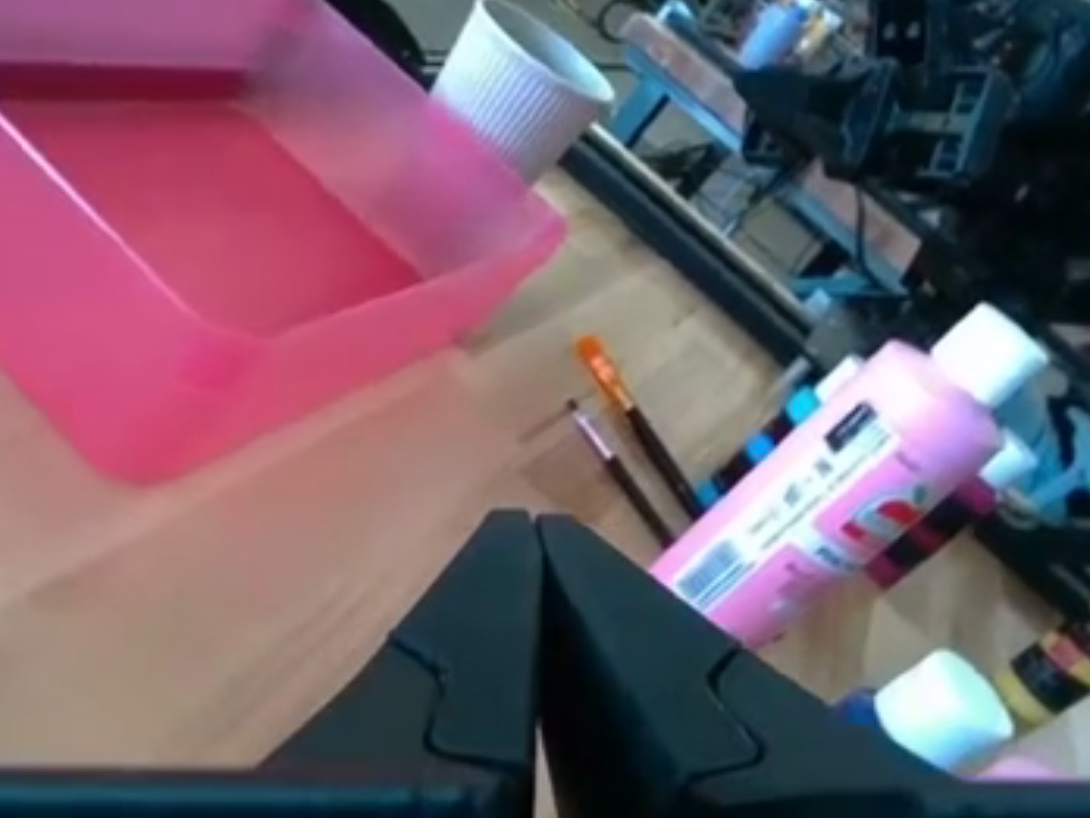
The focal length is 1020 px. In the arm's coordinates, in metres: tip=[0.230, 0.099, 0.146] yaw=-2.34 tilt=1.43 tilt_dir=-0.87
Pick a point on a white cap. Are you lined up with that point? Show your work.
White cap: pixel (991, 355)
Where the gripper would land, going straight down: below the image
Offset right in the image ≈ 0.183 m
Offset up in the image ≈ 0.199 m
Image right, in the arm's axes = (cos(yaw), sin(yaw)) = (cos(-2.34), sin(-2.34)) = (-0.696, -0.718)
Image up, in the arm's axes = (-sin(yaw), cos(yaw)) = (0.718, -0.696)
Move = offset right × image right + offset up × image up = 0.183 × (-0.696, -0.718) + 0.199 × (0.718, -0.696) = (0.016, -0.270) m
New position = tip + move = (0.230, 0.099) + (0.016, -0.270) = (0.246, -0.171) m
Length of the move = √(0.016² + (-0.270)²) = 0.270 m
Lined up (within 0.02 m)? 0.270 ≥ 0.02, so no
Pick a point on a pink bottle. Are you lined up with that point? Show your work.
Pink bottle: pixel (900, 437)
Where the gripper would land, going straight down: below the image
Offset right in the image ≈ 0.175 m
Offset up in the image ≈ 0.190 m
Image right, in the arm's axes = (cos(yaw), sin(yaw)) = (cos(-2.34), sin(-2.34)) = (-0.696, -0.718)
Image up, in the arm's axes = (-sin(yaw), cos(yaw)) = (0.718, -0.696)
Move = offset right × image right + offset up × image up = 0.175 × (-0.696, -0.718) + 0.190 × (0.718, -0.696) = (0.015, -0.258) m
New position = tip + move = (0.230, 0.099) + (0.015, -0.258) = (0.245, -0.159) m
Length of the move = √(0.015² + (-0.258)²) = 0.258 m
Lined up (within 0.02 m)? 0.258 ≥ 0.02, so no
